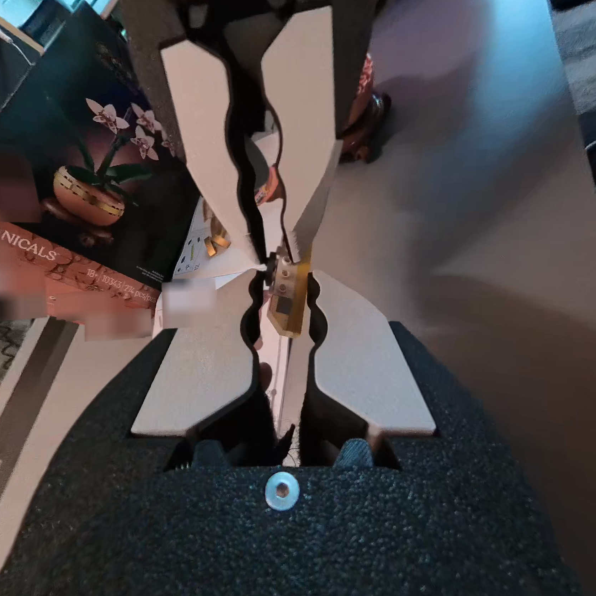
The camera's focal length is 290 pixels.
Of the surface at 225,344 and the surface at 511,111, is the latter farther from the camera?
yep
Estimate the distance between the camera and the surface at 243,427.
Close to 7.3 centimeters.
distance camera the surface at 327,496
Looks like 5.0 centimeters.
Depth order question: does the surface at 40,461 come after the surface at 93,153 going away from the camera?
yep
How far is the surface at 549,383 from me, looking through this camera?
Its depth is about 14.8 centimeters.
